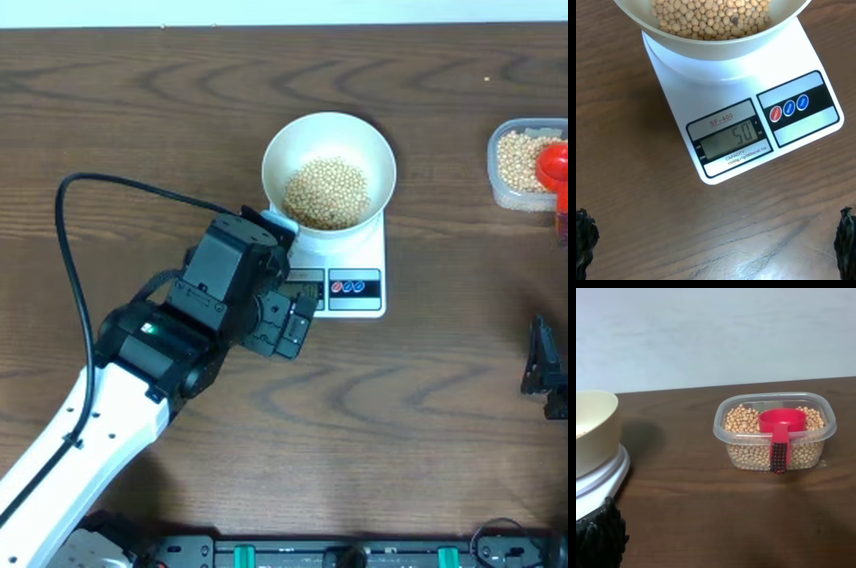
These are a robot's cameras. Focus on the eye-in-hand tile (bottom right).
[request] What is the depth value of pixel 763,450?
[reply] about 31.5cm
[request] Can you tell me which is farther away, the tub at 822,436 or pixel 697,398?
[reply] pixel 697,398
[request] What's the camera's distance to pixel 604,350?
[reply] about 60.6cm
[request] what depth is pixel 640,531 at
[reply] about 29.8cm
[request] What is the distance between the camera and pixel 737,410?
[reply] about 38.3cm
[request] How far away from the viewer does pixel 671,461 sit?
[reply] about 39.8cm
